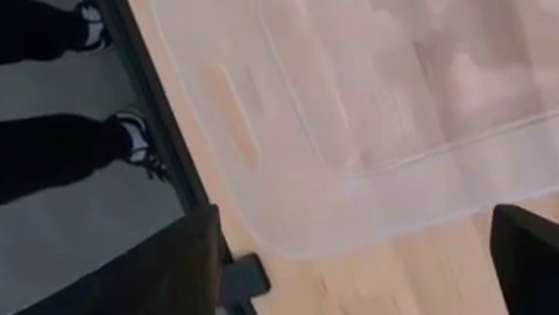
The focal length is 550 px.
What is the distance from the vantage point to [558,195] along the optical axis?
0.264m

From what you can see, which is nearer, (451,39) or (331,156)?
(451,39)

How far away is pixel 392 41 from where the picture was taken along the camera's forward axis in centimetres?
27.3

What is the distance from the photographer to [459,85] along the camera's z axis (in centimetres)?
26.7

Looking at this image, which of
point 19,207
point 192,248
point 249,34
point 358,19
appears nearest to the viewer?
point 192,248

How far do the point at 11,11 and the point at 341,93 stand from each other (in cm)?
94.0

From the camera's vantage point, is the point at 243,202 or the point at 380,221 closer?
the point at 380,221

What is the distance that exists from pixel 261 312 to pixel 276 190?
84 millimetres

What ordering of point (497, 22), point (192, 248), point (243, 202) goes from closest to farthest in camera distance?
point (192, 248), point (497, 22), point (243, 202)

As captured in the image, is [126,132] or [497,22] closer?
[497,22]

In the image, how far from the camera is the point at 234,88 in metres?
0.315

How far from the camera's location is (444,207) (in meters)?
0.288

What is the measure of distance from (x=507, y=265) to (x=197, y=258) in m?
0.056

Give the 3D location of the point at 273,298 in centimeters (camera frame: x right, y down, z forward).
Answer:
(-0.3, 8.8, 34.6)

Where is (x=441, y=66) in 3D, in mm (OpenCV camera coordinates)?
(81, -45, 268)

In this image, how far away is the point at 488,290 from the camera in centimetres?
29.2

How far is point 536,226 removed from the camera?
91 millimetres

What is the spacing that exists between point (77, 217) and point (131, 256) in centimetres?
149.0

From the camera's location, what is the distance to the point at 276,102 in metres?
0.307

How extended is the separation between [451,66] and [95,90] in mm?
1195

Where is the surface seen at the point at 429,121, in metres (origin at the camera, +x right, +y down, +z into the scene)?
(0.077, -0.019, 0.278)

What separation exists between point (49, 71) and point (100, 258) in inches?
19.65

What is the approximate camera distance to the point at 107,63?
4.256 feet
